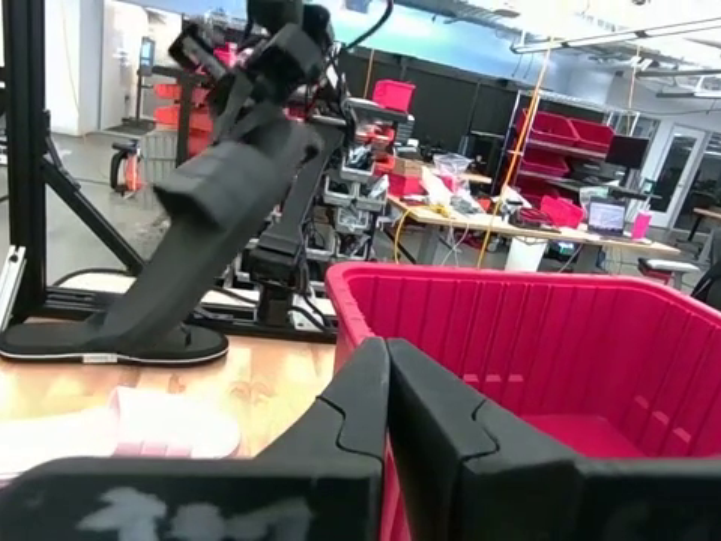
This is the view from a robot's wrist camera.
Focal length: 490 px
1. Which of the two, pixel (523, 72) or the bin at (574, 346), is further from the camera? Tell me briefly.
I'd go with pixel (523, 72).
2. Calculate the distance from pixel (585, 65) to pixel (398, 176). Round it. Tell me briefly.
That's roughly 147 inches.
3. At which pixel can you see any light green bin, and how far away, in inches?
I can't spot any light green bin.
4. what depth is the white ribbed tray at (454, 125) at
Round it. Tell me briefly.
I can't tell, because I don't see any white ribbed tray.
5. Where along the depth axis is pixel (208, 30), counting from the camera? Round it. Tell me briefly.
Looks like 19 inches.
